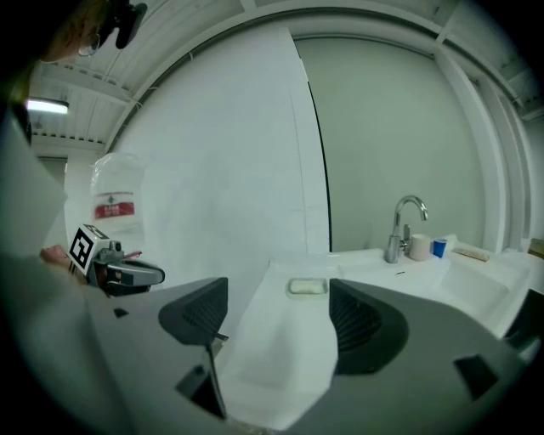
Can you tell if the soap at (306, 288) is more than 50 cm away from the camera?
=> No
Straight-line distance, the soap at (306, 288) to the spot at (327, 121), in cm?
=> Just about 78.5 cm.
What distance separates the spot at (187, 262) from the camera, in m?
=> Maybe 0.717 m.
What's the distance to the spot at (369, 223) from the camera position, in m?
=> It's roughly 0.572 m from the lens.
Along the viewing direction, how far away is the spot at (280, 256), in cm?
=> 55.3 cm, roughly.
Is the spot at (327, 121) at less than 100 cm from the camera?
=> Yes
